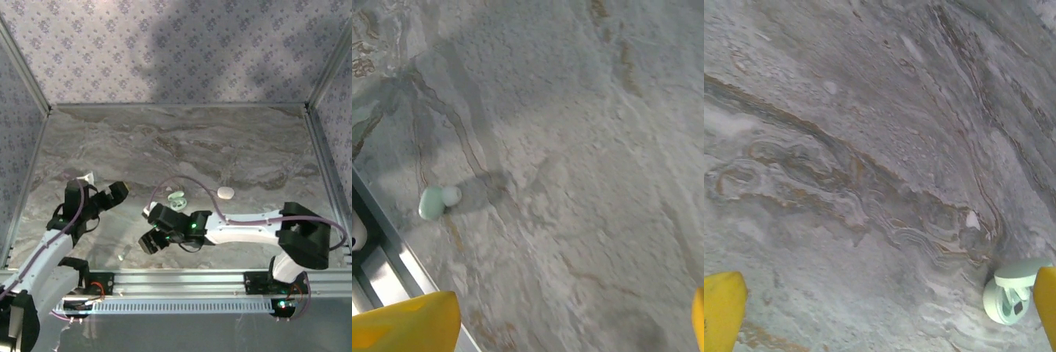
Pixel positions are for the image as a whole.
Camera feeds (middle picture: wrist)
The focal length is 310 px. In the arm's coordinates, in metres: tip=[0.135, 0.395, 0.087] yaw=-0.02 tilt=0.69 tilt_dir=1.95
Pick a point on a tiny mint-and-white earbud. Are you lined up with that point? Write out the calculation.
Tiny mint-and-white earbud: at (438, 200)
Where the gripper would land if lowered vertically: (616, 280)
Error right in the picture ~ -0.105 m
Error up in the picture ~ 0.047 m
Picture right, in the arm's axes = (cos(yaw), sin(yaw)) = (cos(-0.02), sin(-0.02)) = (1.000, -0.020)
Picture up, in the arm's axes = (-sin(yaw), cos(yaw)) = (0.020, 1.000)
Move = error right * picture right + error up * picture up = -0.105 * (1.000, -0.020) + 0.047 * (0.020, 1.000) = (-0.104, 0.049) m
Target = tip + move = (0.135, 0.395) + (-0.104, 0.049) = (0.031, 0.444) m
Distance to move = sqrt((-0.104)**2 + 0.049**2) = 0.115 m
Lined up (within 0.02 m)? 0.115 >= 0.02, so no
